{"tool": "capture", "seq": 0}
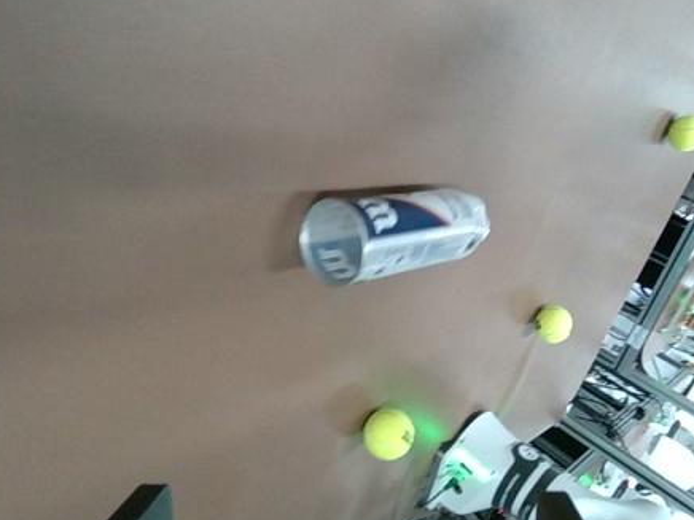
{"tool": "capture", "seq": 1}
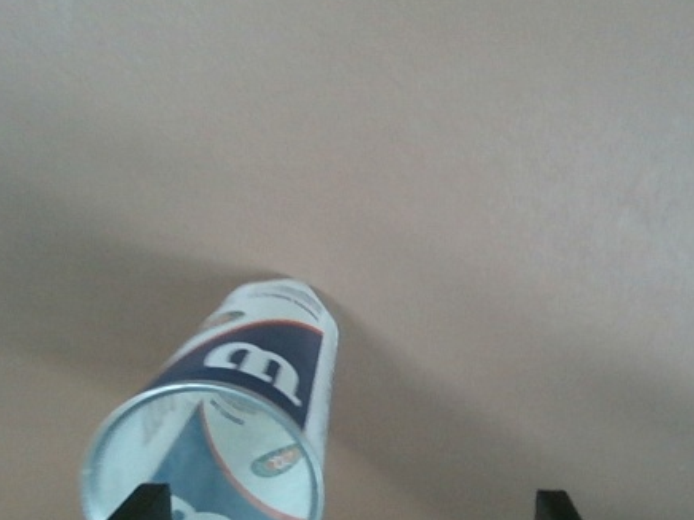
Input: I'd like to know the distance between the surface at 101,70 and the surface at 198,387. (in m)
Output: About 0.251 m.
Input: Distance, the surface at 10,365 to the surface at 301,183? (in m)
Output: About 0.220 m.
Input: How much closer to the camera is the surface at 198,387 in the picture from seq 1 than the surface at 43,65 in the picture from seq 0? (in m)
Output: 0.139 m.
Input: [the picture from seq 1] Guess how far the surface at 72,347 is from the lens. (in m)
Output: About 0.403 m.
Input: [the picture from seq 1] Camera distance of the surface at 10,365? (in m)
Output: About 0.406 m.
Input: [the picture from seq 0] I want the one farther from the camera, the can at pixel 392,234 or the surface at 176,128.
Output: The can at pixel 392,234.
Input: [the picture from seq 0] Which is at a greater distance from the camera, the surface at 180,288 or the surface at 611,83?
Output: The surface at 611,83.
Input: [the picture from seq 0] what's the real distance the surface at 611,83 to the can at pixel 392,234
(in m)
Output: About 0.537 m.
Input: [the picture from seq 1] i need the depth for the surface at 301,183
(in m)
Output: About 0.387 m.
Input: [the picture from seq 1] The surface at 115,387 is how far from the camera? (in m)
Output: About 0.407 m.
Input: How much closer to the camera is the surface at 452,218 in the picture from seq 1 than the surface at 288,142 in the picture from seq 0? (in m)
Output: 0.104 m.
